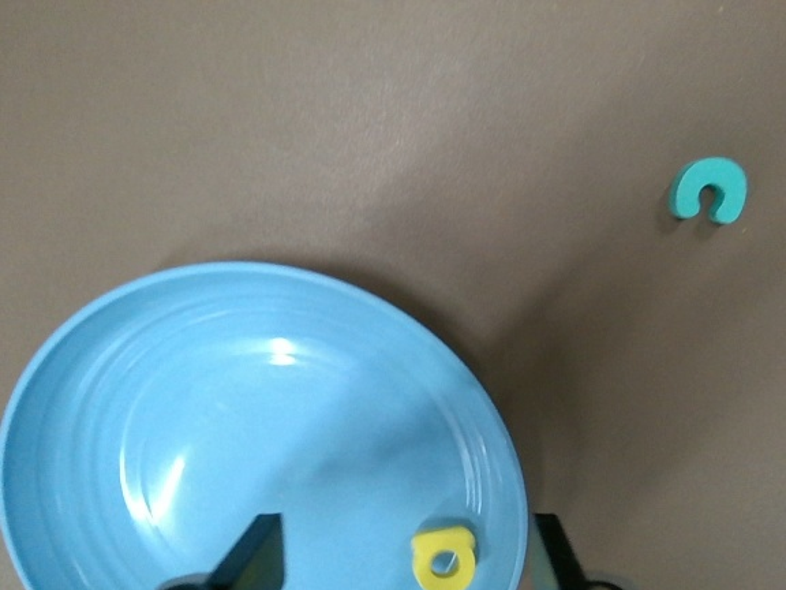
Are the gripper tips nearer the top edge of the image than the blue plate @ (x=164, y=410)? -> no
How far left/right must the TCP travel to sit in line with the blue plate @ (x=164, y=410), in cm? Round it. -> left by 10 centimetres
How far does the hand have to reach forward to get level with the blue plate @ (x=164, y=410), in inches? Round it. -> 2 inches
